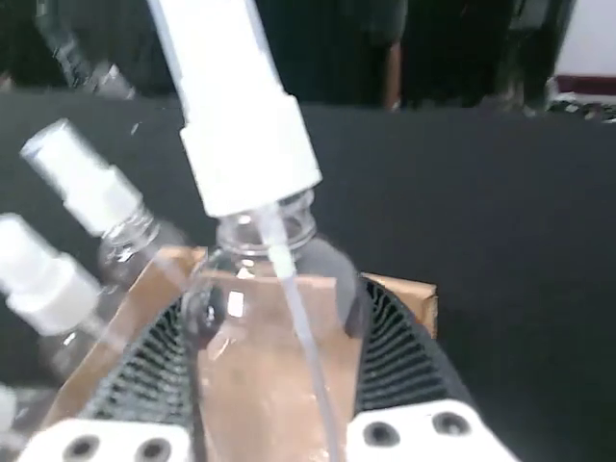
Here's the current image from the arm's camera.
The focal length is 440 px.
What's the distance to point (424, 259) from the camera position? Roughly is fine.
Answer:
~0.28 m
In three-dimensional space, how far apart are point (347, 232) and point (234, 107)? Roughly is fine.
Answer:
~0.22 m
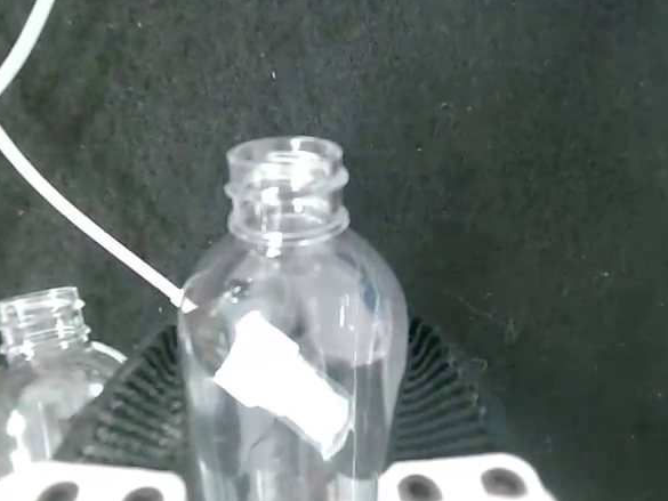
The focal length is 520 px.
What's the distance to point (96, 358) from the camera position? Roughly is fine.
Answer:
~0.13 m
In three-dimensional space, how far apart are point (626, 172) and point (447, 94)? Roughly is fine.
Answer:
~0.06 m
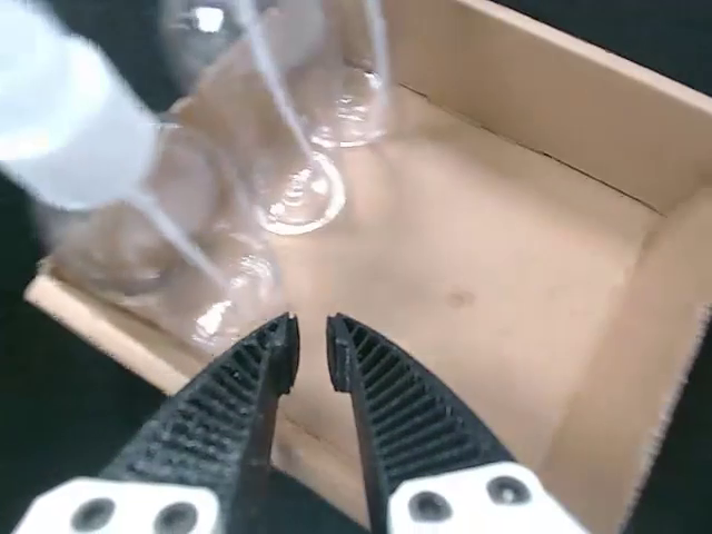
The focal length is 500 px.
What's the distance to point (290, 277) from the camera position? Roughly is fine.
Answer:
~0.19 m
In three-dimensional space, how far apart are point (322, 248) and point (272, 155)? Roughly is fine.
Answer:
~0.04 m
